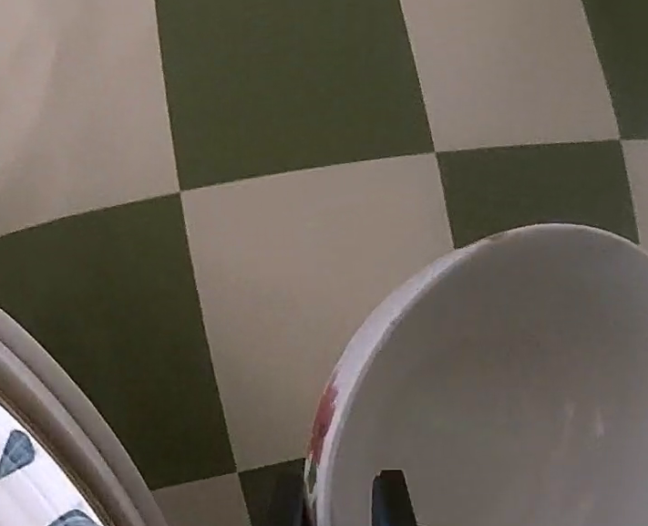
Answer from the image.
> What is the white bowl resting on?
A checkered surface
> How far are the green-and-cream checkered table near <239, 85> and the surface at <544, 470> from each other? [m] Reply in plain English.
Somewhere around 0.154 metres.
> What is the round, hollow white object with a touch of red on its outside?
It is a bowl.
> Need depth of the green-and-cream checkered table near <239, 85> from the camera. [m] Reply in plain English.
Estimated at 0.169 metres.
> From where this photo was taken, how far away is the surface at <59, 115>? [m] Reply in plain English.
About 0.159 metres.
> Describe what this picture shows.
A close view of a green and cream checkered surface, with a white bowl at the lower right, part of a round item with a blue pattern at the lower left, and dark gripper tips at the bottom edge.
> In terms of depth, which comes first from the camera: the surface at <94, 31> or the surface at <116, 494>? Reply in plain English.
It's the surface at <116, 494>.
